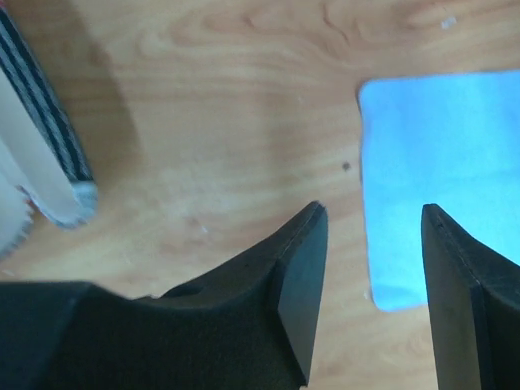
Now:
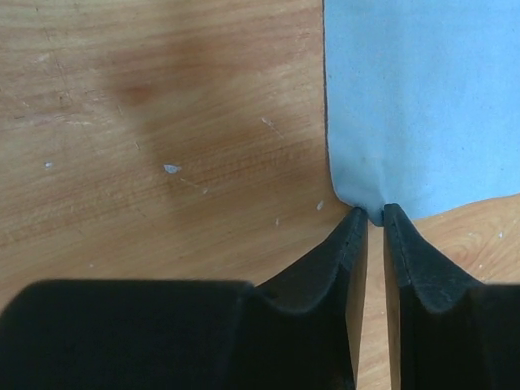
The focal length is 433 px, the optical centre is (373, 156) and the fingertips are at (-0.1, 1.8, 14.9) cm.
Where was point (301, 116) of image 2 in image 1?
[352, 245]
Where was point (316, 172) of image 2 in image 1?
[362, 277]
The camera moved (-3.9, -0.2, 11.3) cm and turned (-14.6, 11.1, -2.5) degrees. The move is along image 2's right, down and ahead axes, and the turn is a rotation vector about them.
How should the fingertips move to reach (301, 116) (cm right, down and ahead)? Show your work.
Same point in image 1: (352, 245)
Lens distortion: small
With the camera's turn undone = (352, 245) rotated by (14.6, -11.1, 2.5) degrees = (265, 131)
Shift in x = 265 - 301 = -36 px
Pixels from centre = 265 - 373 = -108 px
Depth = (focal length * move right - pixels from centre * move ahead) / shift = (433 * (-3.9) - (-108) * 11.3) / (-36) = (-1688.7 - (-1220.4)) / (-36) = -468.3 / (-36) = 13.0 cm
Right of the camera = (x - centre x) * depth / focal length = (301 - 373) * 13.0 / 433 = -2.2 cm
Down from the camera = (y - centre y) * depth / focal length = (116 - 156) * 13.0 / 433 = -1.2 cm
Offset = (right, down, depth) - fingertips = (-2.2, -1.2, 13.0) - (-0.1, 1.8, 14.9) = (-2.1, -3.0, -1.9) cm
If I closed now, would that point be between the fingertips? no
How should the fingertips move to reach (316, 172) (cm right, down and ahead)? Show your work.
Same point in image 1: (362, 277)
Lens distortion: small
With the camera's turn undone = (362, 277) rotated by (14.6, -11.1, 2.5) degrees = (275, 162)
Shift in x = 275 - 316 = -41 px
Pixels from centre = 275 - 373 = -98 px
Depth = (focal length * move right - pixels from centre * move ahead) / shift = (433 * (-3.9) - (-98) * 11.3) / (-41) = (-1688.7 - (-1107.4)) / (-41) = -581.3 / (-41) = 14.2 cm
Right of the camera = (x - centre x) * depth / focal length = (316 - 373) * 14.2 / 433 = -1.9 cm
Down from the camera = (y - centre y) * depth / focal length = (172 - 156) * 14.2 / 433 = 0.5 cm
Offset = (right, down, depth) - fingertips = (-1.9, 0.5, 14.2) - (-0.1, 1.8, 14.9) = (-1.8, -1.3, -0.7) cm
If I closed now, would that point be between the fingertips? maybe
